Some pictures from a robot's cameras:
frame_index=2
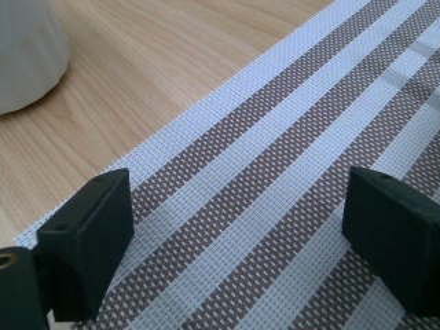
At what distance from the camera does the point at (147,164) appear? As far as I can tell, the point at (147,164) is 11.6 centimeters from the camera.
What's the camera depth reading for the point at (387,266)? Along the camera's viewing axis, the point at (387,266) is 7.1 centimeters out.
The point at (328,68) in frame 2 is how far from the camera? Seen from the camera, the point at (328,68) in frame 2 lies at a depth of 14.4 centimeters.
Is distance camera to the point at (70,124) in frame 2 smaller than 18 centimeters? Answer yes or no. yes
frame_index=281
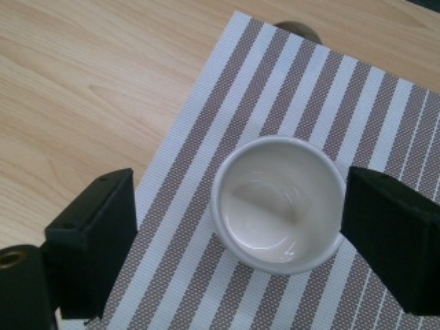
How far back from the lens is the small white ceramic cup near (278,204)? Seen from the camera, the small white ceramic cup near (278,204) lies at a depth of 19.8 centimeters.
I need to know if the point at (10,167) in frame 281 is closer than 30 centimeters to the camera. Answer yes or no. yes
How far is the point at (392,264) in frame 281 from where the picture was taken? Looking through the camera, the point at (392,264) in frame 281 is about 7.6 centimeters away.
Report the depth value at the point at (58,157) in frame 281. The photo places the point at (58,157) in frame 281 at a depth of 20.6 centimeters.
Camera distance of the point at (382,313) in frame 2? The estimated depth of the point at (382,313) in frame 2 from the camera is 9.1 centimeters.
